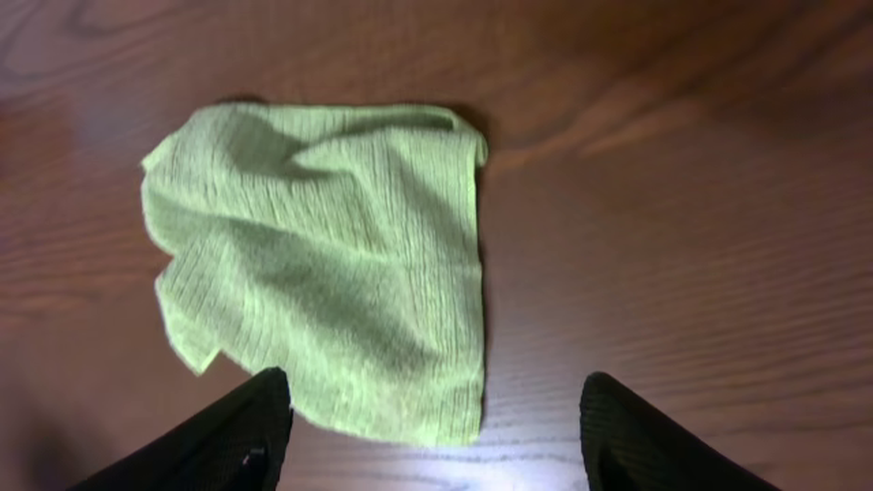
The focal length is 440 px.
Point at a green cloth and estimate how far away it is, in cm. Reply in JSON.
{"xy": [310, 199], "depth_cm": 27.4}
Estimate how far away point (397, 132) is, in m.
0.270
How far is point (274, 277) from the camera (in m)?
0.289
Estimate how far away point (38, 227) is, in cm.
41.4
